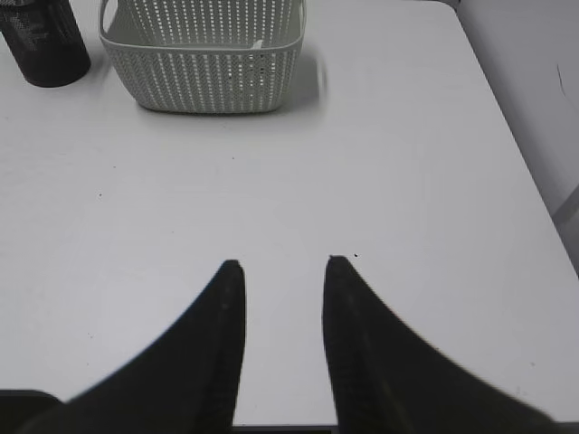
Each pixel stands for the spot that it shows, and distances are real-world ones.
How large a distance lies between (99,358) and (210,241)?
0.398 feet

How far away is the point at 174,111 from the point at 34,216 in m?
0.175

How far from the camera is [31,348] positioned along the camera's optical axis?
0.328 meters

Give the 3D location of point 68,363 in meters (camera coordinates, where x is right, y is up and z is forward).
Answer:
(-0.161, -0.117, 0.322)

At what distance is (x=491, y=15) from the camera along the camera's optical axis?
1.962 feet

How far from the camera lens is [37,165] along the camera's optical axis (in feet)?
1.434

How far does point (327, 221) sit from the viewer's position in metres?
0.404

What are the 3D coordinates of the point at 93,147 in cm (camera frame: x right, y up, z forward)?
(-20.1, 5.3, 45.4)

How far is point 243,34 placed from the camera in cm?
55.0

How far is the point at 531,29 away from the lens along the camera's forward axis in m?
0.578

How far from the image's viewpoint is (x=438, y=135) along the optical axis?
478 mm

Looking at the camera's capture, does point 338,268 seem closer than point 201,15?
Yes

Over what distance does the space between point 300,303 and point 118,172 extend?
0.730 feet

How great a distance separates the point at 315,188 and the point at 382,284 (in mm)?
114

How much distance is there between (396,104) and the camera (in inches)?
20.01

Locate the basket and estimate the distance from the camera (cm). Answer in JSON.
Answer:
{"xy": [204, 76], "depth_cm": 43.7}

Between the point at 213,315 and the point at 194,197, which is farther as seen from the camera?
the point at 194,197
